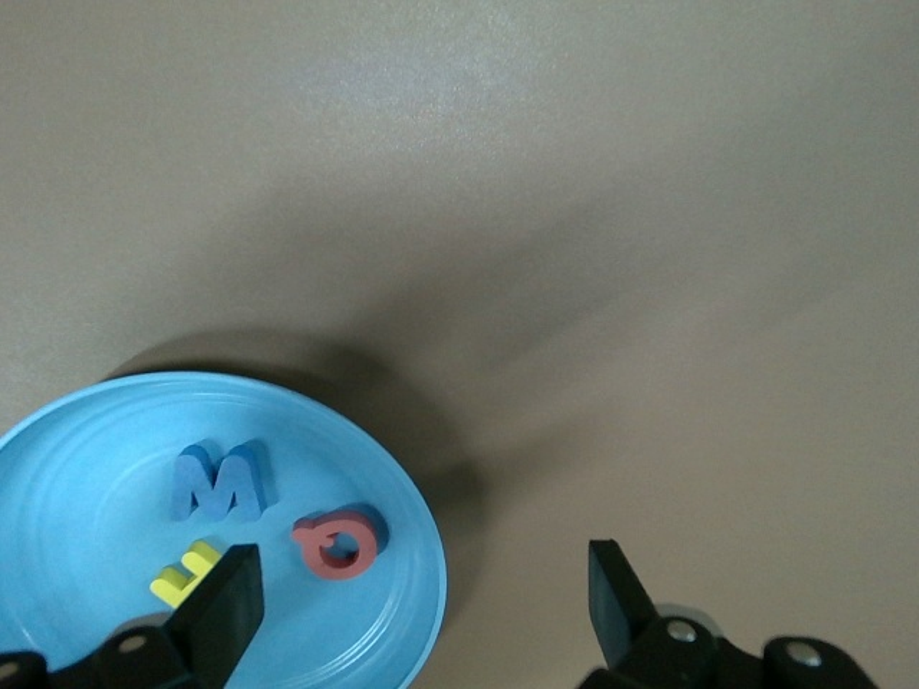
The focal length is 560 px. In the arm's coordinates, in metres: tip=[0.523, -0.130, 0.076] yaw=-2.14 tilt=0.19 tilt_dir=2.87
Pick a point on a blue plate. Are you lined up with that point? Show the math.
Blue plate: at (91, 531)
Spot straight below the gripper: (424, 428)
Error right in the image ≈ -0.148 m
Error up in the image ≈ -0.041 m
Image right, in the arm's axes = (cos(yaw), sin(yaw)) = (cos(-2.14), sin(-2.14)) = (-0.539, -0.842)
Image up, in the arm's axes = (-sin(yaw), cos(yaw)) = (0.842, -0.539)
Move = error right × image right + error up × image up = -0.148 × (-0.539, -0.842) + (-0.041) × (0.842, -0.539) = (0.045, 0.147) m
Target = tip + move = (0.523, -0.130) + (0.045, 0.147) = (0.568, 0.017) m
Distance to move = √(0.045² + 0.147²) = 0.154 m
Lined up (within 0.02 m)? 0.154 ≥ 0.02, so no
